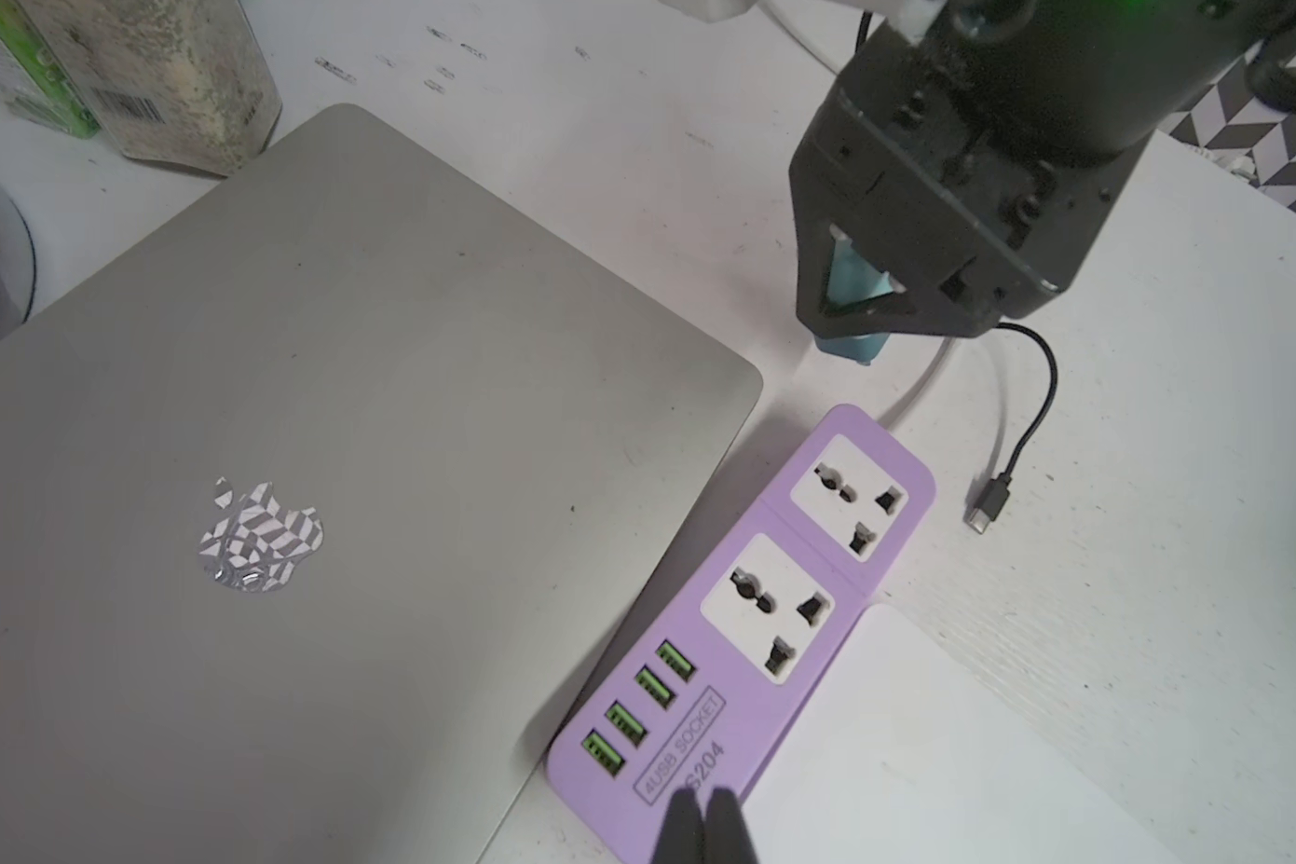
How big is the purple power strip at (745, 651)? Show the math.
Actual size ≈ 14.6 cm
Opposite edges: (594, 831), (911, 456)
Apparent size = √((911 − 594)² + (831 − 456)²) = 491 px
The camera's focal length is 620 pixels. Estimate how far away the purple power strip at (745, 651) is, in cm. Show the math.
Depth = focal length × actual size / apparent size = 620 × 14.6 / 491 = 18.4 cm
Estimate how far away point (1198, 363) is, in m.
0.31
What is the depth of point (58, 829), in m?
0.16
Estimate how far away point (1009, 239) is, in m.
0.14
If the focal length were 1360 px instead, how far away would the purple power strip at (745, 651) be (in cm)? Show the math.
Depth = focal length × actual size / apparent size = 1360 × 14.6 / 491 = 40.4 cm
